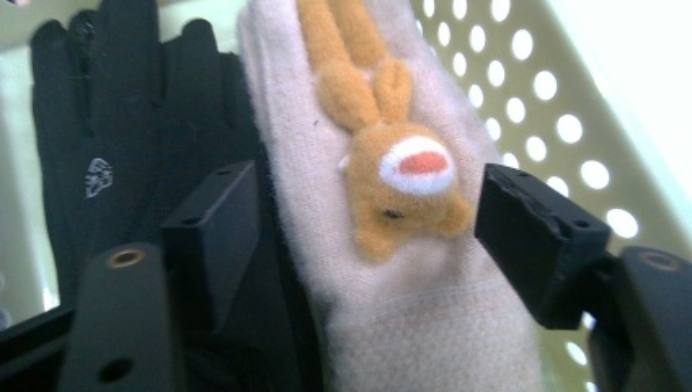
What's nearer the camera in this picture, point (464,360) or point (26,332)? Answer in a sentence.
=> Depth-wise, of point (464,360) and point (26,332), the nearer is point (26,332).
